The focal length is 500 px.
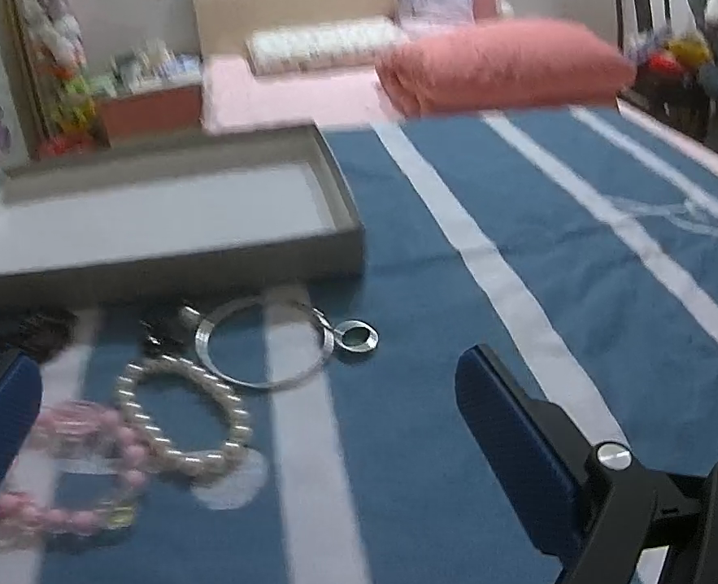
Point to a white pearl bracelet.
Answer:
(184,417)

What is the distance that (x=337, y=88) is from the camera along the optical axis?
5.346ft

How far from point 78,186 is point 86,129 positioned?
1.853 m

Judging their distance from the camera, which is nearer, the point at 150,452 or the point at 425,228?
the point at 150,452

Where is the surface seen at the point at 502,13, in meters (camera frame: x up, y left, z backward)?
(1.368, -0.811, -2.217)

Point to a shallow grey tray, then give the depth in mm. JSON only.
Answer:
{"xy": [140, 275], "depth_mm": 279}

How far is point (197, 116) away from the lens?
1.905 m

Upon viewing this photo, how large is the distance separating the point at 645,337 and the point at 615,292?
0.041m

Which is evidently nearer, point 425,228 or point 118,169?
point 425,228

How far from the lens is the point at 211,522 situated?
0.182 metres

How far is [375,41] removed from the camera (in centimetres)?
182.7

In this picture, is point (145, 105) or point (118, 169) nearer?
point (118, 169)

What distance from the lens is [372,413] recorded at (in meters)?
0.230

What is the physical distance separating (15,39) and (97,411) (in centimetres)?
236.9

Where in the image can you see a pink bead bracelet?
(79,478)

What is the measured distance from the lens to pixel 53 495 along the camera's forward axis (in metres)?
0.181

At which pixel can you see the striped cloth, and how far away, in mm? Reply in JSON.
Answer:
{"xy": [579, 254], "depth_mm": 323}

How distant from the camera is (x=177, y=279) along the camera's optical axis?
0.288 m

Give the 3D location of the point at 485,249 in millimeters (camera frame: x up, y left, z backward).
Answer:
(27, -87, -333)

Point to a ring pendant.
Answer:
[266,344]

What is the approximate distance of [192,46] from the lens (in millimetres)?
2025

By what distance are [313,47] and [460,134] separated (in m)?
1.547
